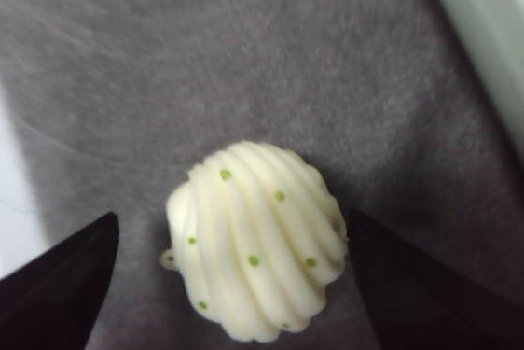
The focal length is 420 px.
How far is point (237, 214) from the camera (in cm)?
11.2
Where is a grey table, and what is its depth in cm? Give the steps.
Position in the image: (208, 42)
Edges: (15, 126), (497, 126)
Size in pixels = 497 - 15 = 482 px
Physical size ≈ 17.3 cm
Depth = focal length * physical size / size in pixels = 420 * 17.3 / 482 = 15.1 cm
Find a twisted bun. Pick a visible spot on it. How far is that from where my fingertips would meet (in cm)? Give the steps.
Where the fingertips would meet: pixel (236, 225), depth ≈ 12.3 cm
Twisted bun: pixel (254, 252), depth ≈ 10.8 cm
Forward = object depth - fingertip depth = 10.8 - 12.3 = -1.5 cm
Right of the fingertips ≈ 0.4 cm
Down from the fingertips ≈ 0.3 cm
Straight-line distance = sqrt(forward^2 + right^2 + down^2) = sqrt((-1.5)^2 + 0.4^2 + 0.3^2) = 1.6 cm
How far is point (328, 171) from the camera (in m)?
0.15
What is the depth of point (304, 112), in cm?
15.2
